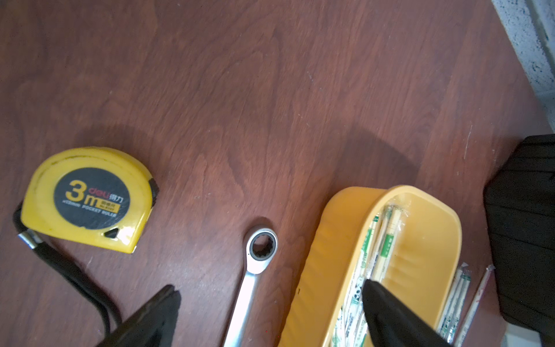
Which way must you shift to be aligned with the silver wrench at x=255, y=264: left or right? Tell me briefly. Answer: Left, judging by the image.
how about the yellow tape measure at x=87, y=198, up or down from the tool axis in the gripper cam? Tell me briefly. Answer: Camera frame says up.
Do I correct left or right to get aligned with the yellow tape measure at x=87, y=198? Tell me briefly. Answer: Left, that's it.
What depth would a depth sensor at the camera report for the yellow tape measure at x=87, y=198 (m)? Tell me briefly. Answer: 0.111 m, roughly.
